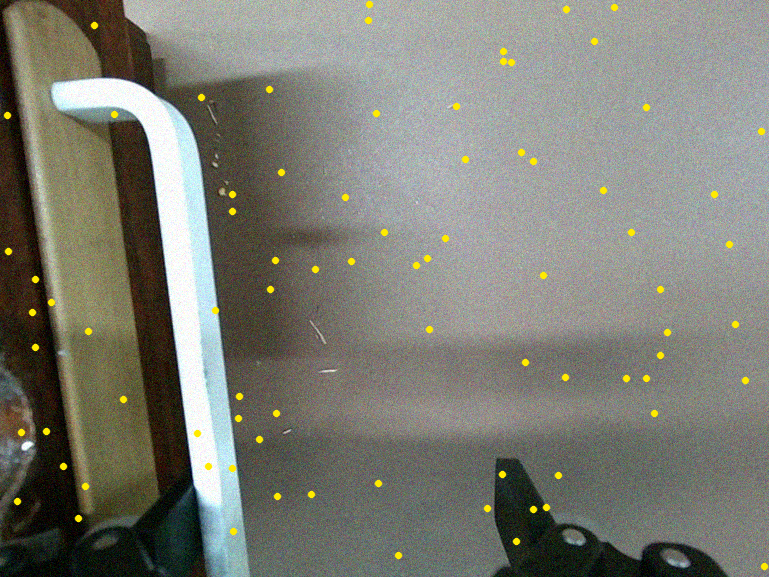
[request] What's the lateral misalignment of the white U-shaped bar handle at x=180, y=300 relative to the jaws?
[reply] 4.6 centimeters left
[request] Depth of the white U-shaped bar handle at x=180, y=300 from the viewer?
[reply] 12.6 centimeters
